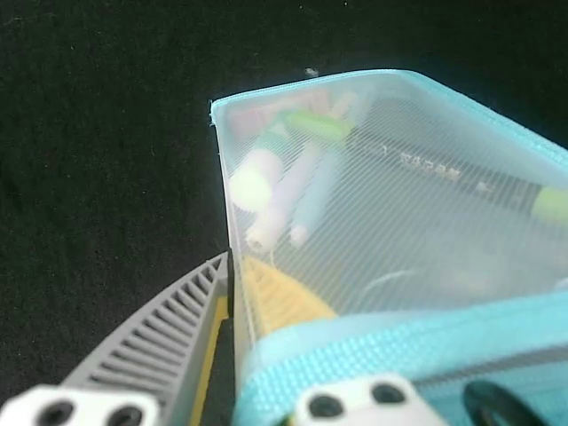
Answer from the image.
### distance camera the surface at [155, 94]
(in inches) A rough figure will do.
about 9 inches

### distance camera the surface at [256, 62]
(in inches) A rough figure will do.
about 9 inches

### distance camera the surface at [209, 149]
(in inches) A rough figure will do.
about 10 inches

### distance camera the surface at [106, 202]
(in inches) A rough figure will do.
about 10 inches

### distance camera the surface at [42, 169]
(in inches) A rough figure will do.
about 10 inches

